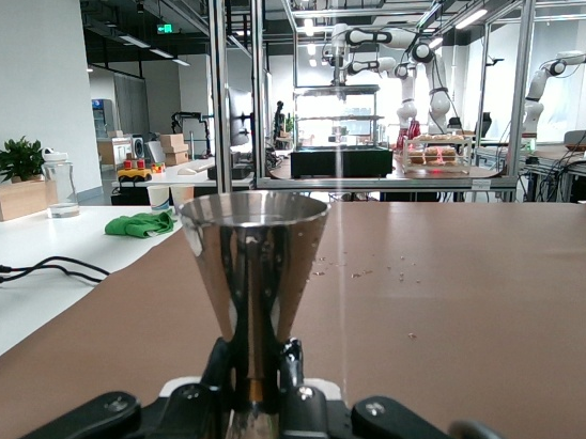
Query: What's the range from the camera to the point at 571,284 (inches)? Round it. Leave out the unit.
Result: 26
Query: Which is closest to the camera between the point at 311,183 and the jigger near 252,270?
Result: jigger near 252,270
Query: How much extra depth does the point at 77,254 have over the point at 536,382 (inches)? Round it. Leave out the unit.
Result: 19
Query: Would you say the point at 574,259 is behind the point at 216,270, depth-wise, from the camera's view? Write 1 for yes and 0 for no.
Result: 1
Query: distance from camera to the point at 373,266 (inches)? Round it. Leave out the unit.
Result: 29
